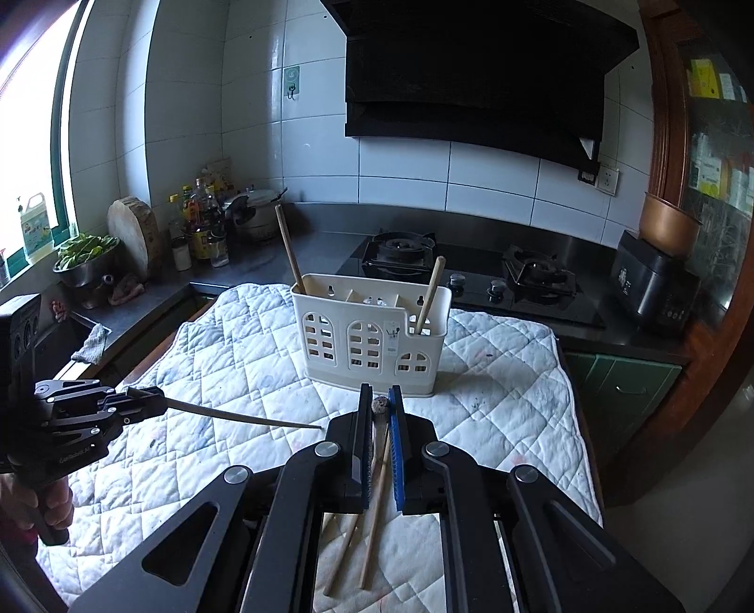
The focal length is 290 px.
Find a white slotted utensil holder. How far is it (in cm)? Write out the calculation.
Pixel: (357, 337)
Opposite edges: (298, 327), (443, 343)
Size in the image = √((443 - 298)² + (343 - 327)²) = 146 px
Real size ≈ 18.5 cm
Depth = focal length × real size / size in the image = 290 × 18.5 / 146 = 36.7 cm
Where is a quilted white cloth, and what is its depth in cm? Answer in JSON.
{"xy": [501, 403], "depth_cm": 38.2}
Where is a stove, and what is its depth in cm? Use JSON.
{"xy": [519, 282], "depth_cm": 74.6}
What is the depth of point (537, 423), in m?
0.345
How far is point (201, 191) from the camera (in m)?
0.778
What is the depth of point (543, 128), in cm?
68.0
